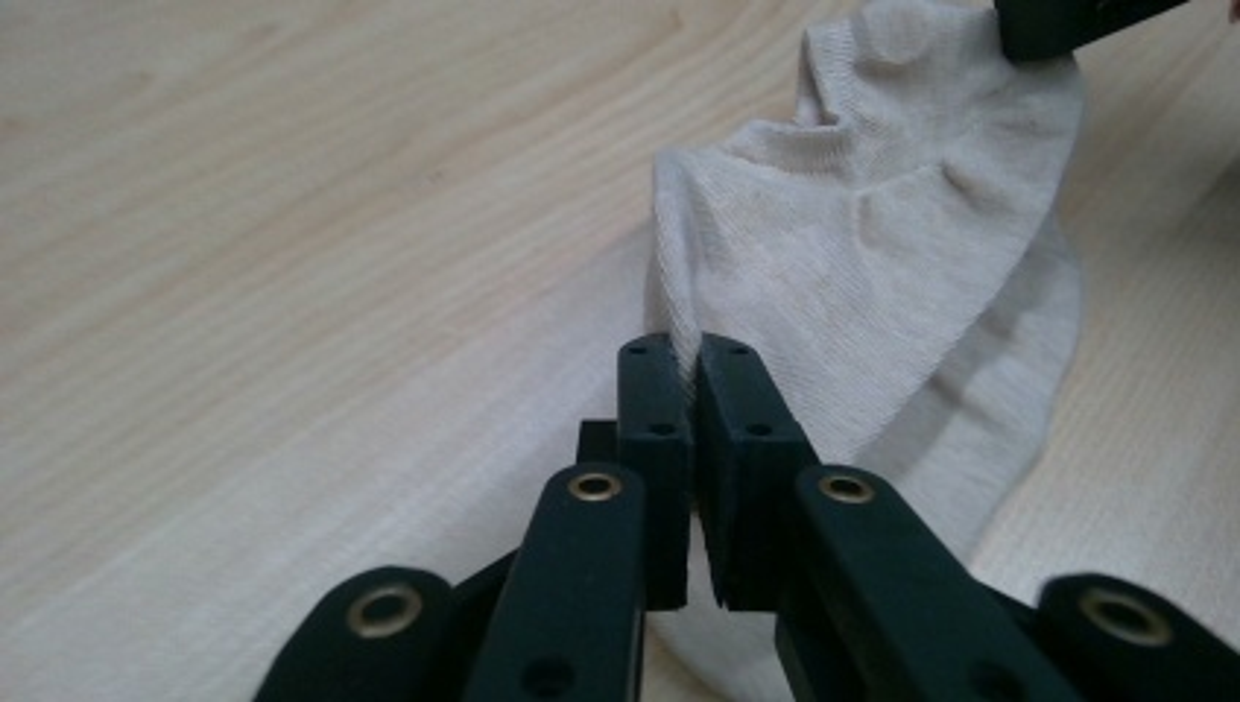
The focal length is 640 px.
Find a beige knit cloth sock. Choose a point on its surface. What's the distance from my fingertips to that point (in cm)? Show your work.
Where the fingertips would meet: at (674, 393), depth: about 11.4 cm
Beige knit cloth sock: at (864, 253), depth: about 16.7 cm
Ahead = object depth - fingertip depth = 16.7 - 11.4 = 5.3 cm
Right of the fingertips: about 5.5 cm
Down from the fingertips: about -3.4 cm
Straight-line distance = sqrt(ahead^2 + right^2 + down^2) = sqrt(5.3^2 + 5.5^2 + (-3.4)^2) = 8.4 cm
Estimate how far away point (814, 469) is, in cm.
7.4
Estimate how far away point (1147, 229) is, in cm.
21.3
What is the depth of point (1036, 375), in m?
0.171
